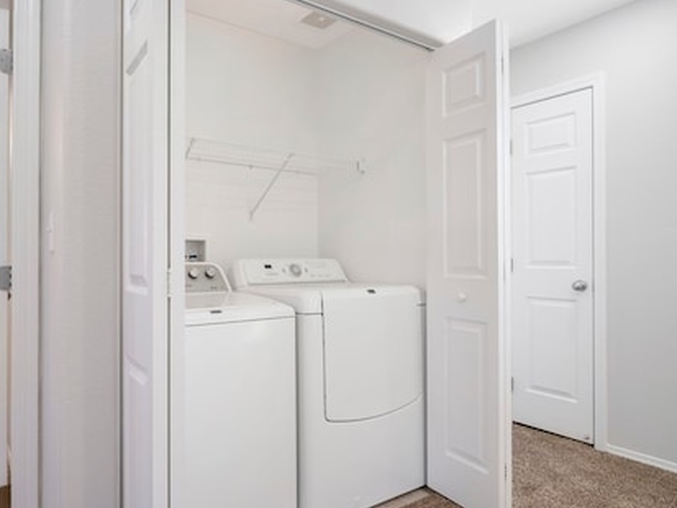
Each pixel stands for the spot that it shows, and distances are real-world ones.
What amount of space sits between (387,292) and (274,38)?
1749mm

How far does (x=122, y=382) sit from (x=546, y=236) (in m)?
2.71

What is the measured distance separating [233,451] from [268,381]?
0.89 ft

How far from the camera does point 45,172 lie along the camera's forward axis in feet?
4.51

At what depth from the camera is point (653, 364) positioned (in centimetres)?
276

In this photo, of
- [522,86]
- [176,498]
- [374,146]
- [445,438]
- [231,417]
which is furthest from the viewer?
[522,86]

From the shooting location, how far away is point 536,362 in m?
3.19

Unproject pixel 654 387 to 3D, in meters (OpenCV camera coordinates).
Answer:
(1.64, 0.71, 2.75)

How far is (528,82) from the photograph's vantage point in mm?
3251

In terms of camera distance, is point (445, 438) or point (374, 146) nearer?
point (445, 438)

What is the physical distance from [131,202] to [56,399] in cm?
59

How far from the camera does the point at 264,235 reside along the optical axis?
9.03 feet

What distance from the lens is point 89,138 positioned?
120 cm

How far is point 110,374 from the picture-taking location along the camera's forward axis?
124cm

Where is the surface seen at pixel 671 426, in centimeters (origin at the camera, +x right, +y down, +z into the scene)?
(168, 89, 269)

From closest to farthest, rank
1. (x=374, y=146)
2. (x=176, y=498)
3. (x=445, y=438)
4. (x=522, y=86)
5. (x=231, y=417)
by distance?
1. (x=176, y=498)
2. (x=231, y=417)
3. (x=445, y=438)
4. (x=374, y=146)
5. (x=522, y=86)

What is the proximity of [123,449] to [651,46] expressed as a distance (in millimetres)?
3182

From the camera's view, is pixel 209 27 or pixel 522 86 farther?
pixel 522 86

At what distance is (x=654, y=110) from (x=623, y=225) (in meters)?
0.62

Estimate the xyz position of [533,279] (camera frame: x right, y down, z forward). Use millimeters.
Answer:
(1209, 162, 3186)

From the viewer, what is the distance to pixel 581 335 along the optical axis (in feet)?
9.83

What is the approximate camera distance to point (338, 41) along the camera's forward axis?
2.89 metres

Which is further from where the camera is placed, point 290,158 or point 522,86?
point 522,86
